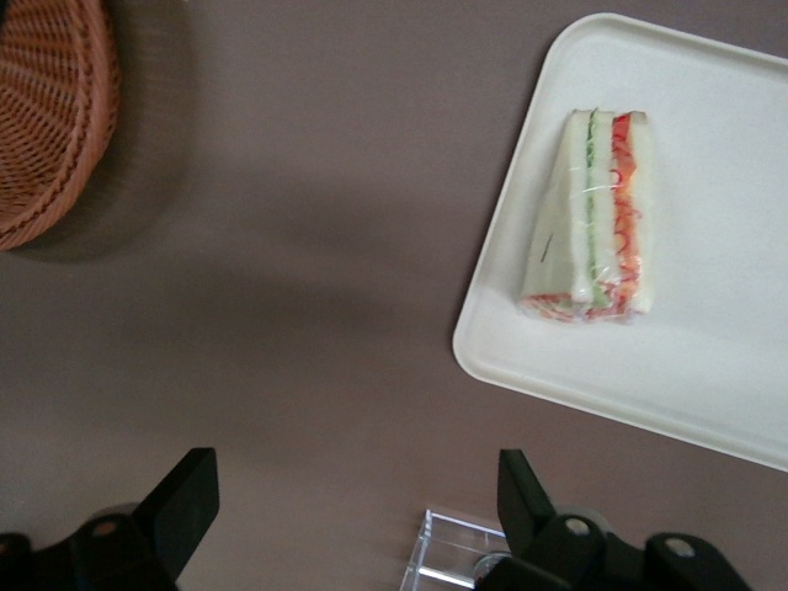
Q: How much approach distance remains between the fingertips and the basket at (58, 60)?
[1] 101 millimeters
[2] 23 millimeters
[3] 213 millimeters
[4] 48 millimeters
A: 3
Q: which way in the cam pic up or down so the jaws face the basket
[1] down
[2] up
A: 2
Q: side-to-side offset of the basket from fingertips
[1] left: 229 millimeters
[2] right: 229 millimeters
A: 1
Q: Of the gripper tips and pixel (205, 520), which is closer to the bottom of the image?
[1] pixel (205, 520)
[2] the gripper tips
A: 1
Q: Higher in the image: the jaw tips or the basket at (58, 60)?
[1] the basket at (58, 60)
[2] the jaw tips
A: 1
